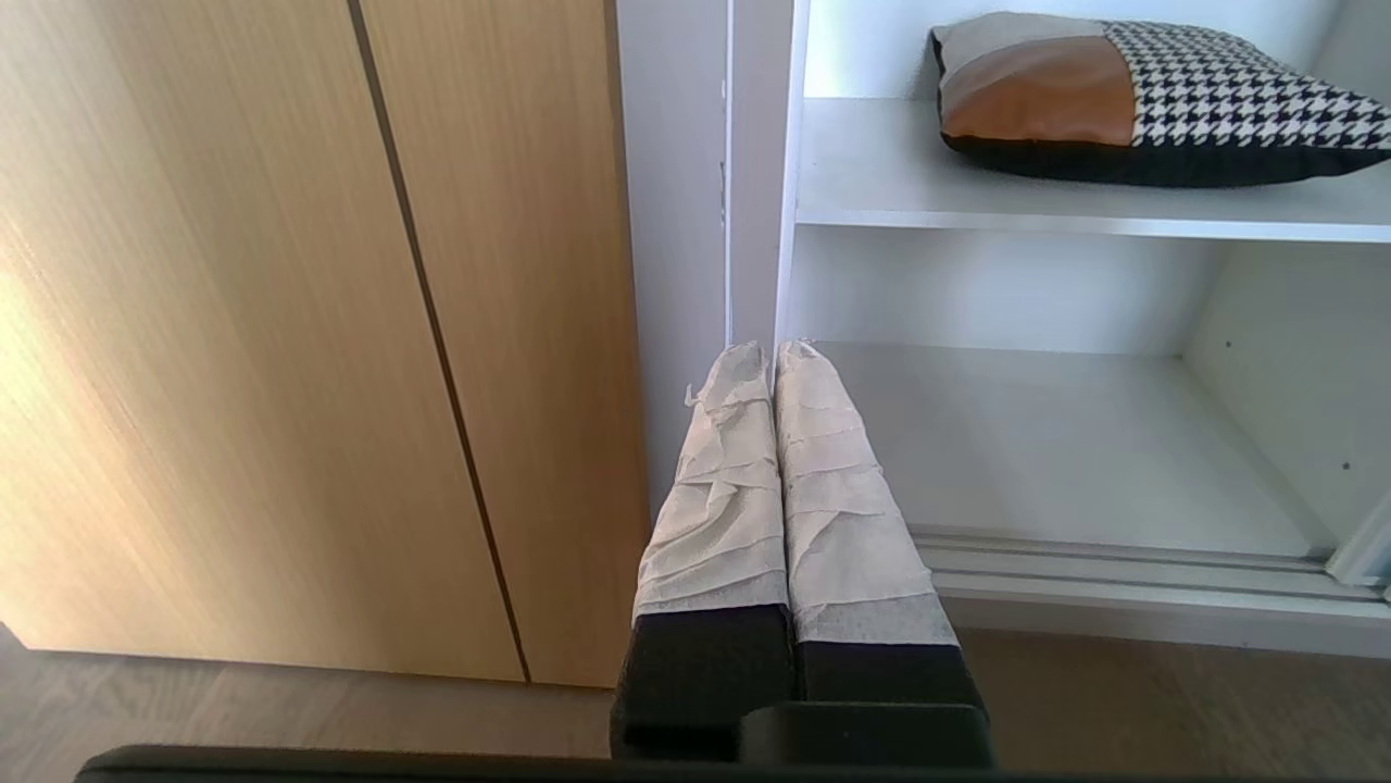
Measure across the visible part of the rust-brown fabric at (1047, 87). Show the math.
Physical span ≈ 20.4 cm
Edges: (946, 82), (1134, 92)
Apparent span = √((1134 − 946)² + (92 − 82)²) = 188 px
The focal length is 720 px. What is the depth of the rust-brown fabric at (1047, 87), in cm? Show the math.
Depth = focal length × physical span ÷ apparent span = 720 × 20.4 ÷ 188 = 78.1 cm
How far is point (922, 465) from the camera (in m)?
1.137
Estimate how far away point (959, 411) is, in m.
1.236
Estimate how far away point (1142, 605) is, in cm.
93.1
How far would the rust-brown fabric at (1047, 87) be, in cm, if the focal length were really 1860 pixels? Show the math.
Depth = focal length × physical span ÷ apparent span = 1860 × 20.4 ÷ 188 = 201.8 cm
